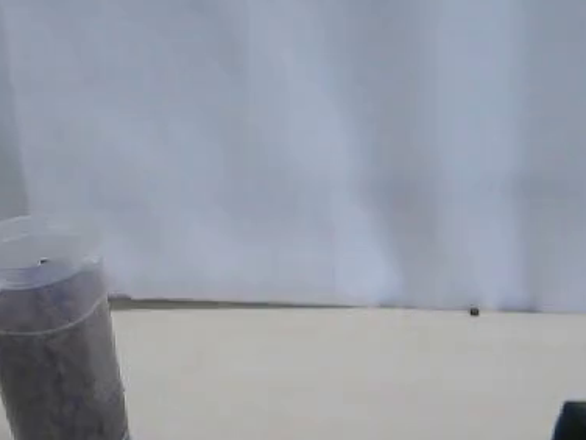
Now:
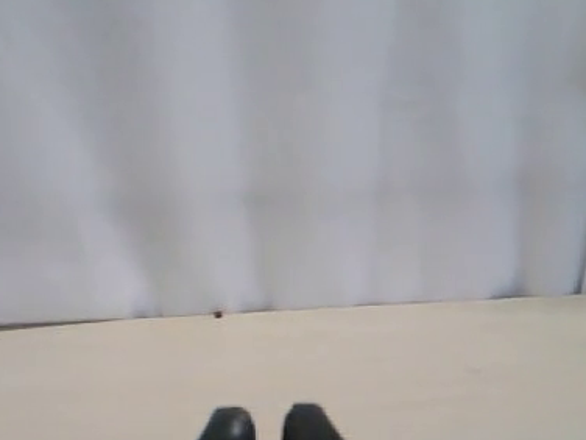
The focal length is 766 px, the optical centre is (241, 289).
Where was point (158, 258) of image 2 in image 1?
[414, 249]
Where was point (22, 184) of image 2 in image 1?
[282, 169]
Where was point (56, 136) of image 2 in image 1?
[320, 121]
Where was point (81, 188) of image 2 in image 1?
[341, 174]
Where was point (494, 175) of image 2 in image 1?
out of view
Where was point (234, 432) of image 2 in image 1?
on the gripper
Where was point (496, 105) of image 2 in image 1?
out of view
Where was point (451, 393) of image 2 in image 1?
out of view
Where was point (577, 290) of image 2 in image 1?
out of view
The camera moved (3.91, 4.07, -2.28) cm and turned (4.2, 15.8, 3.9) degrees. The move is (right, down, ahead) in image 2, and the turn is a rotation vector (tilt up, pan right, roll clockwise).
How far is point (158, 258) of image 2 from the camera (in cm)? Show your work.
Match in image 1: (414, 249)
Lens distortion: small
Without the rotation = (414, 249) rotated by (-4.2, -15.8, -3.9) degrees = (199, 302)
Disparity in y = 302 − 258 = 44 px
Pixels from centre = 302 − 289 = 13 px
Depth = (focal length × move down − pixels from centre × move ahead) ÷ disparity = (766 × 4.07 − 13 × (-2.28)) ÷ 44 = (3117.62 − (-29.64)) ÷ 44 = 3147.26 ÷ 44 = 71.5 cm
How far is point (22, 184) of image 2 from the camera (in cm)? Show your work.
Match in image 1: (282, 169)
Lens distortion: small
Without the rotation = (282, 169) rotated by (-4.2, -15.8, -3.9) degrees = (62, 229)
Disparity in y = 229 − 184 = 45 px
Pixels from centre = 229 − 289 = -60 px
Depth = (focal length × move down − pixels from centre × move ahead) ÷ disparity = (766 × 4.07 − (-60) × (-2.28)) ÷ 45 = (3117.62 − 136.8) ÷ 45 = 2980.82 ÷ 45 = 66.2 cm
